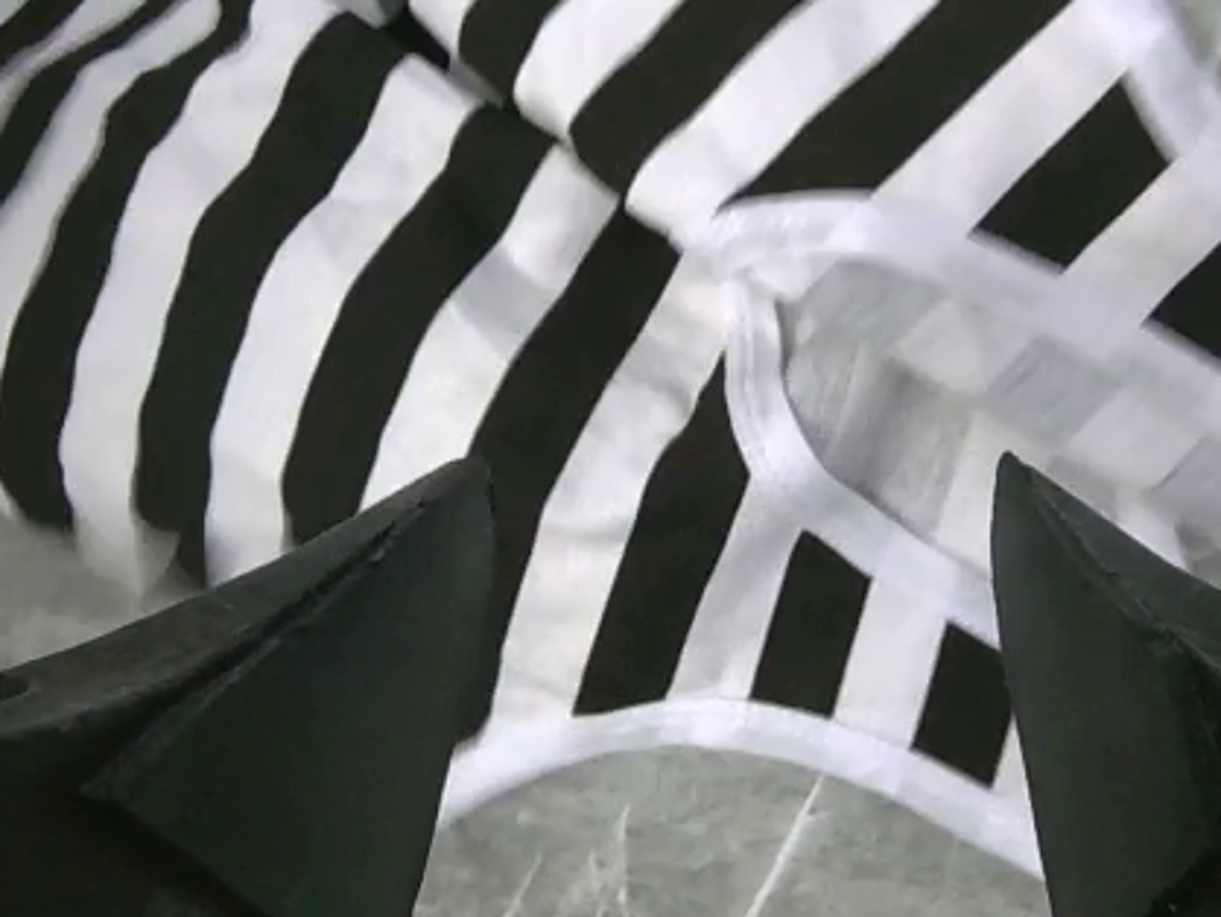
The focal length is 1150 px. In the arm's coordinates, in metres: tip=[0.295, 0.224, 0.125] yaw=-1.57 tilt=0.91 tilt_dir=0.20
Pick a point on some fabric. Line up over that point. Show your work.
Fabric: pixel (641, 80)
Going straight down, the gripper lands at: (886, 435)
Error right in the picture ≈ -0.058 m
Error up in the picture ≈ 0.083 m
Picture right, in the arm's axes = (cos(yaw), sin(yaw)) = (cos(-1.57), sin(-1.57)) = (0.001, -1.000)
Picture up, in the arm's axes = (-sin(yaw), cos(yaw)) = (1.000, 0.001)
Move = error right * picture right + error up * picture up = -0.058 * (0.001, -1.000) + 0.083 * (1.000, 0.001) = (0.083, 0.058) m
Goal = tip + move = (0.295, 0.224) + (0.083, 0.058) = (0.378, 0.282) m
Distance to move = sqrt(0.083^2 + 0.058^2) = 0.101 m
Lined up before the move (within 0.02 m)? 0.101 >= 0.02, so no
